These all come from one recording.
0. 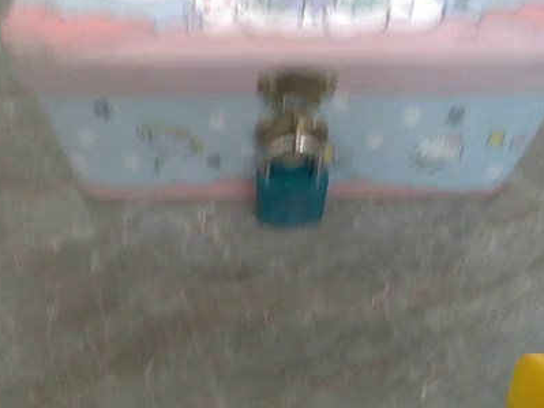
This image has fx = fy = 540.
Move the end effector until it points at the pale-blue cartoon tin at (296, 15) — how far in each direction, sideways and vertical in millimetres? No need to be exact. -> 15 millimeters to the right; 47 millimeters up
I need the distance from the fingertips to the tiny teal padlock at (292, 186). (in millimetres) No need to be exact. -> approx. 95 millimeters
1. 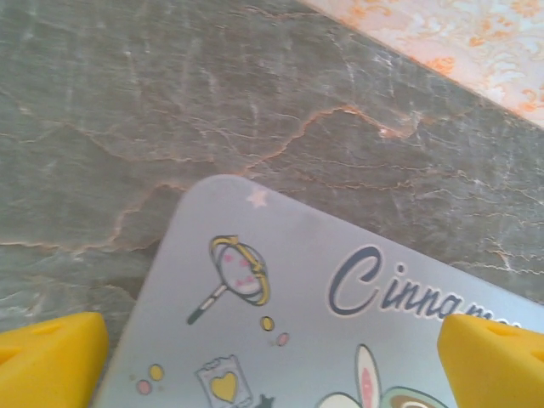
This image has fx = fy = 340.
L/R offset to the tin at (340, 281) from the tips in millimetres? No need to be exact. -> 35 millimeters to the right
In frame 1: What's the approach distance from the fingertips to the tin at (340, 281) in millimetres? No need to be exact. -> approx. 68 millimeters
